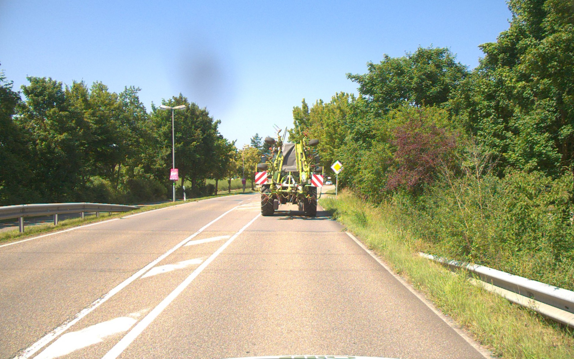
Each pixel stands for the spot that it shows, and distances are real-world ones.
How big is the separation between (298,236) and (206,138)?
44.8 m

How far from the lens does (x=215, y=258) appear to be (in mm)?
9151

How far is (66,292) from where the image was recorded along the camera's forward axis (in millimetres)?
6510

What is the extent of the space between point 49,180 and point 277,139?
15.8 m

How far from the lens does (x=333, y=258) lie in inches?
360

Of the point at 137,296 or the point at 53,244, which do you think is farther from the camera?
the point at 53,244

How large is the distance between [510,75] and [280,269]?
963 centimetres

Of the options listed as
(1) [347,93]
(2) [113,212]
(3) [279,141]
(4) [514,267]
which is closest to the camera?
(4) [514,267]

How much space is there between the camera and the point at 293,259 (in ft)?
29.7

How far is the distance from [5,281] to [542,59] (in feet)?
34.7

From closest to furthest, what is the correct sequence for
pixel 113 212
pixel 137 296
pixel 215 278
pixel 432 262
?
1. pixel 137 296
2. pixel 215 278
3. pixel 432 262
4. pixel 113 212

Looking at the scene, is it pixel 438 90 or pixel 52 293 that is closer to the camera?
pixel 52 293

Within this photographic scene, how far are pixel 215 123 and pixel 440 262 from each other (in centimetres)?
5927

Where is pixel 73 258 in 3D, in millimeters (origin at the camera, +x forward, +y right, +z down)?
(9050, -4084, 1471)

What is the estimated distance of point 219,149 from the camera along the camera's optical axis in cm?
6176

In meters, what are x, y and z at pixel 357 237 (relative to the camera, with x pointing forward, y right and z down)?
(12.34, 1.69, 1.49)

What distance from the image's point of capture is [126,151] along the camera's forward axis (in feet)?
132

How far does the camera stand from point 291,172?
705 inches

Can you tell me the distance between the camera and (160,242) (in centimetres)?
1145

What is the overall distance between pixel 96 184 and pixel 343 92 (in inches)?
1493

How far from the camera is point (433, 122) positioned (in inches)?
741

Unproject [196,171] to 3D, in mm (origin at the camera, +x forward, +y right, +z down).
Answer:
(63419, -12482, -604)

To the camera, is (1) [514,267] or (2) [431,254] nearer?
(1) [514,267]
